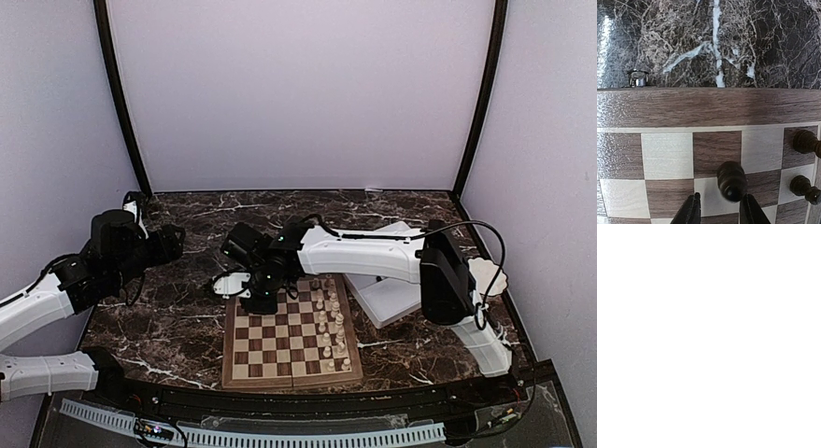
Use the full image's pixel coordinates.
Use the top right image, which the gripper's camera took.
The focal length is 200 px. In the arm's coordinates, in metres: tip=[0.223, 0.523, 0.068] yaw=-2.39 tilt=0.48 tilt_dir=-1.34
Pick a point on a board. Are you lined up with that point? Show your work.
Board: at (691, 107)
Going straight down, the gripper lands at: (710, 183)
Offset right in the image ≈ -0.011 m
Offset up in the image ≈ 0.048 m
Image right, in the arm's axes = (cos(yaw), sin(yaw)) = (cos(-2.39), sin(-2.39)) = (-0.731, -0.683)
Image up, in the arm's axes = (-sin(yaw), cos(yaw)) = (0.683, -0.731)
Move = offset right * image right + offset up * image up = -0.011 * (-0.731, -0.683) + 0.048 * (0.683, -0.731) = (0.041, -0.028) m
New position = tip + move = (0.223, 0.523) + (0.041, -0.028) = (0.264, 0.495) m
Length of the move = sqrt(0.041^2 + (-0.028)^2) = 0.050 m
Lined up (within 0.02 m)? 0.050 >= 0.02, so no
